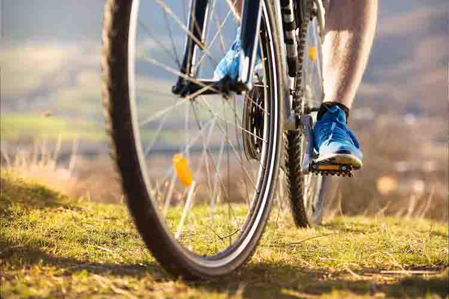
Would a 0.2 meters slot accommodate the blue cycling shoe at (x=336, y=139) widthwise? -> yes
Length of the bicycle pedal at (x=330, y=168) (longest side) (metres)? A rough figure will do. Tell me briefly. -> It's 0.1 meters long.
